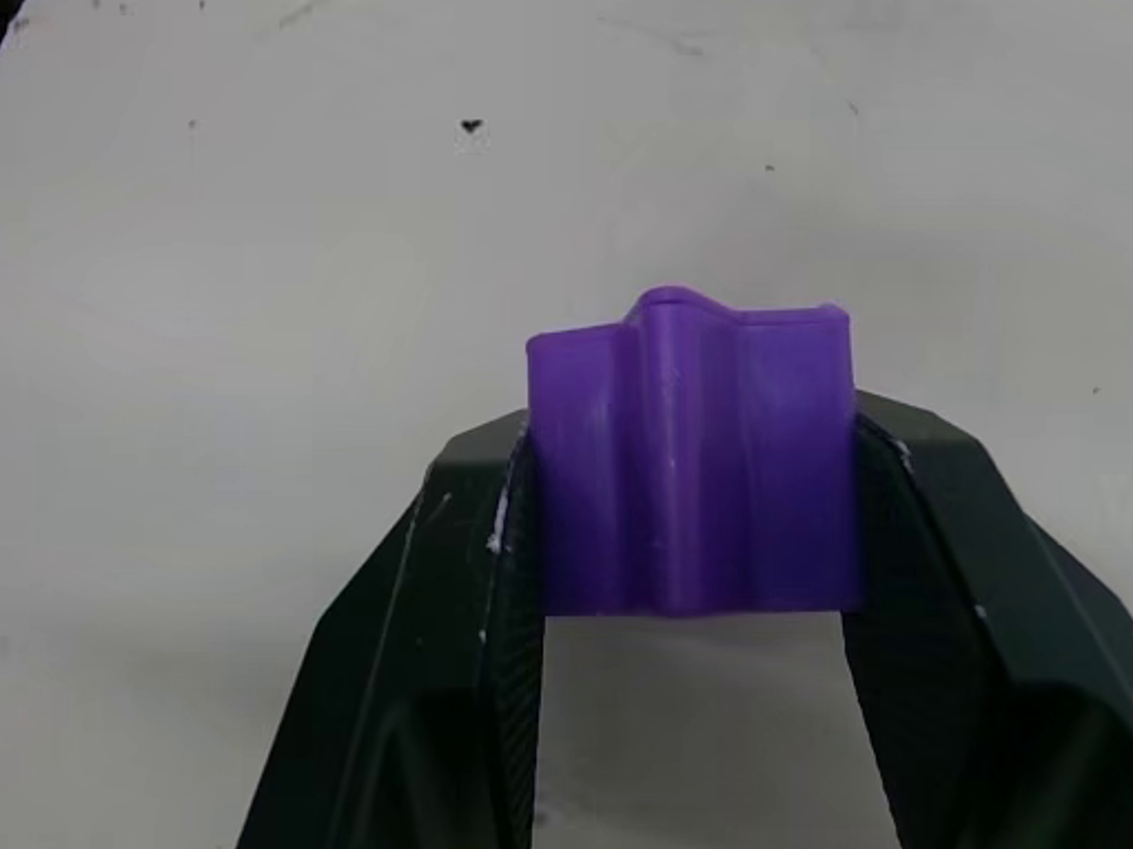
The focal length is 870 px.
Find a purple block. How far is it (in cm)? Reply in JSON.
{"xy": [690, 459], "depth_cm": 7.6}
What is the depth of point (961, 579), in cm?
6.2
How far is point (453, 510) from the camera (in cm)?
7.2
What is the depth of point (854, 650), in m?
0.08
